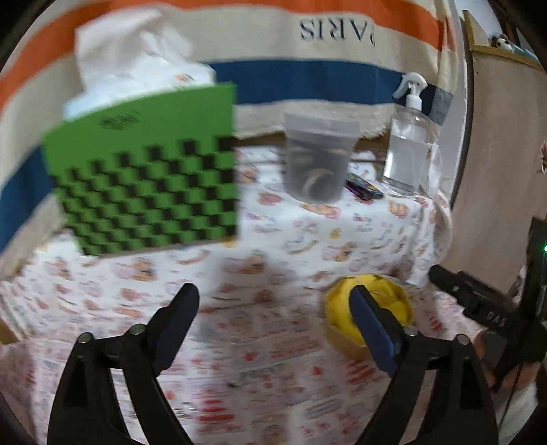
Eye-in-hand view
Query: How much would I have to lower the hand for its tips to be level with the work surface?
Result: 15.0 cm.
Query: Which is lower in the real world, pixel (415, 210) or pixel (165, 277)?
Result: Pixel (165, 277).
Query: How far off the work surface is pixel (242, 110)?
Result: 25.0 cm.
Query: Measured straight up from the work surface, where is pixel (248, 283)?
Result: 5.0 cm.
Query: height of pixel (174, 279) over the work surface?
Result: 7.7 cm.
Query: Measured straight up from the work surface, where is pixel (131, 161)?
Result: 22.2 cm.
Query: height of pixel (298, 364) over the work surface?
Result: 0.0 cm.
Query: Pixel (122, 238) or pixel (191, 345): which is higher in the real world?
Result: Pixel (122, 238).
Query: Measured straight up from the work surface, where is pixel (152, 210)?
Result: 17.7 cm.
